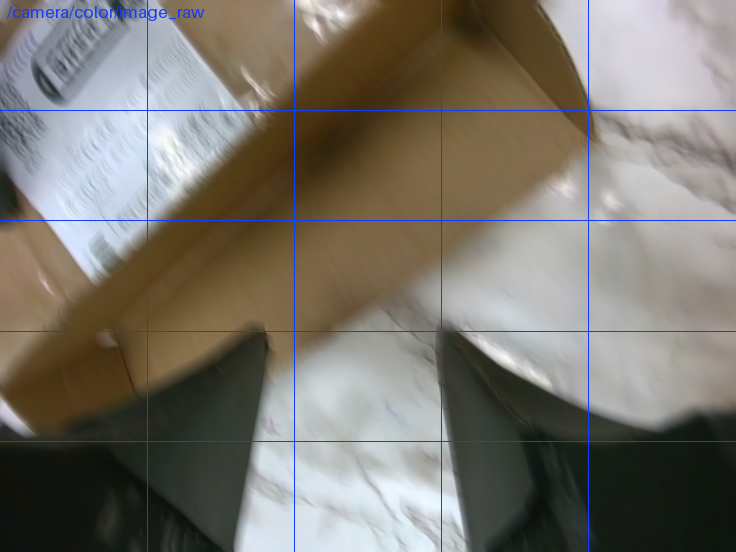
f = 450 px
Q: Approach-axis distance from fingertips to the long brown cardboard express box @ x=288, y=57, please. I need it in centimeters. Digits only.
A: 3.7
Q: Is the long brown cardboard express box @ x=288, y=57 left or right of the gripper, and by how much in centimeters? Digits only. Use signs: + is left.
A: 1.5
